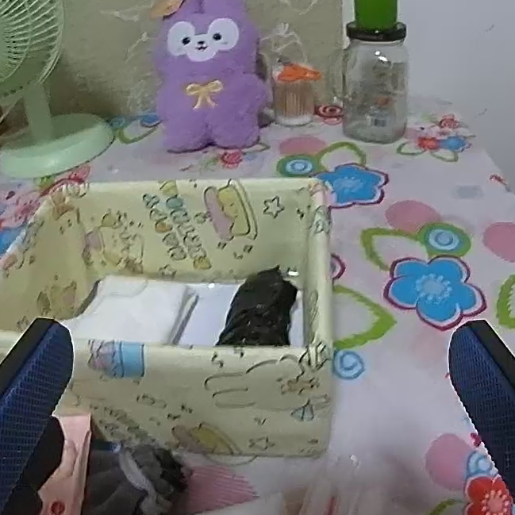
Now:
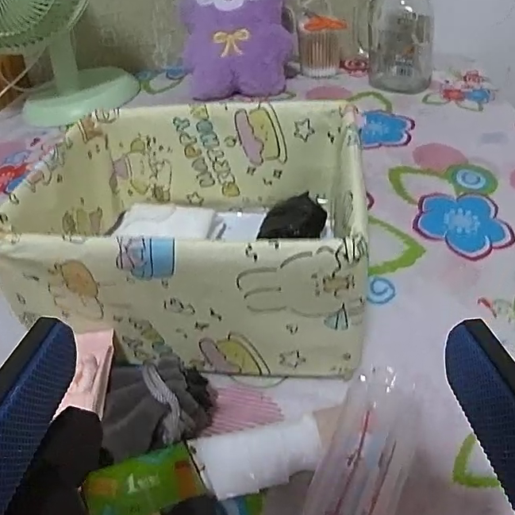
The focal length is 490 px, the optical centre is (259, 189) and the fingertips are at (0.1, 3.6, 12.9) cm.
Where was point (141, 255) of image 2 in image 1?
[112, 359]
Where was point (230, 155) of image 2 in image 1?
[200, 230]
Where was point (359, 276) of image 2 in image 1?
[324, 375]
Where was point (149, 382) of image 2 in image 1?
[126, 469]
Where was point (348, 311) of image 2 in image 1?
[314, 406]
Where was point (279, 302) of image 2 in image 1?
[247, 400]
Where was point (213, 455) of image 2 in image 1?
out of view
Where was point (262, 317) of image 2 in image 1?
[231, 411]
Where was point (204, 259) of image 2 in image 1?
[171, 364]
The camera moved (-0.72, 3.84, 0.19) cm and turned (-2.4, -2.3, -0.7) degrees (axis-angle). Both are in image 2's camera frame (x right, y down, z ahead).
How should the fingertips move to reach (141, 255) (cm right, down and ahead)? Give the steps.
In image 1: (112, 359)
Lens distortion: too large to triangulate
Depth by eye ≈ 20.9 cm
Right of the camera ≈ -5.2 cm
Down from the camera ≈ 2.9 cm
Offset = (right, down, depth) − fingertips = (-5.2, 2.9, 20.9) − (0.1, 3.6, 12.9) = (-5.3, -0.7, 8.0) cm
Between the fingers? no
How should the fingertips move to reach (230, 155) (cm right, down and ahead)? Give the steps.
In image 1: (200, 230)
Lens distortion: small
With the camera's turn undone = (200, 230) rotated by (2.4, 2.3, 0.7) degrees = (220, 209)
Parallax in y = 209 − 155 = 54 px
Pixels from centre = 209 − 189 = 20 px
Depth = (focal length × move down − pixels from centre × move ahead) ÷ parallax = (490 × 3.84 − 20 × 0.19) ÷ 54 = (1881.6 − 3.8) ÷ 54 = 1877.8 ÷ 54 = 34.8 cm
Right of the camera = (x − centre x) × depth ÷ focal length = (230 − 259) × 34.8 ÷ 490 = -2.1 cm
Down from the camera = (y − centre y) × depth ÷ focal length = (155 − 189) × 34.8 ÷ 490 = -2.4 cm
Offset = (right, down, depth) − fingertips = (-2.1, -2.4, 34.8) − (0.1, 3.6, 12.9) = (-2.2, -6.0, 21.9) cm
Between the fingers? no
